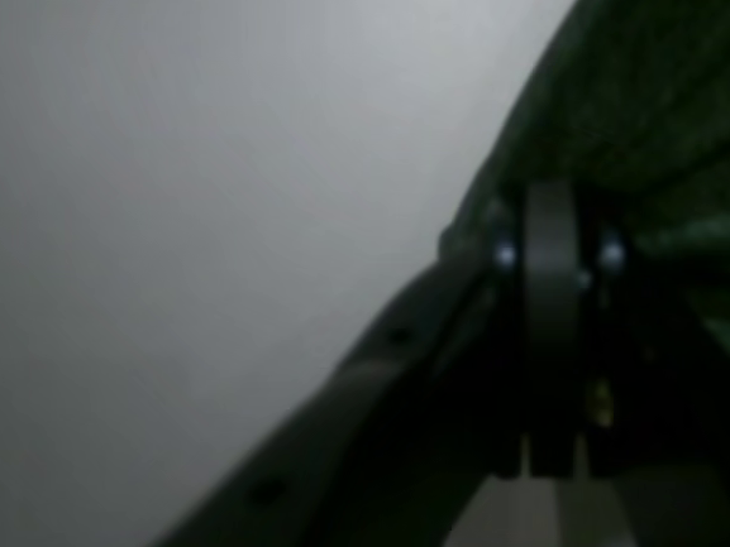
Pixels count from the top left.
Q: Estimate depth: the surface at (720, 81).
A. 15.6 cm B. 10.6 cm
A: B
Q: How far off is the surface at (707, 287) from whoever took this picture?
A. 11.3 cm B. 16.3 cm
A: A
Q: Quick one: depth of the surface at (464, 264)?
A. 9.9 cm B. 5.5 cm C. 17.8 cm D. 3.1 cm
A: A
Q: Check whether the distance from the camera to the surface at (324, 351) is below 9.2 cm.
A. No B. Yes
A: A
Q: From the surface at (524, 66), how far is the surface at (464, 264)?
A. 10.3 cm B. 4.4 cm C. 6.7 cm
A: B
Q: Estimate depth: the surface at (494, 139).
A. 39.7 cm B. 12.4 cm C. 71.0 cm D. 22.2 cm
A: B
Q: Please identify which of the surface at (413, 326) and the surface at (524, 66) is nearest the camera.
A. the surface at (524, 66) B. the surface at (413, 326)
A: B
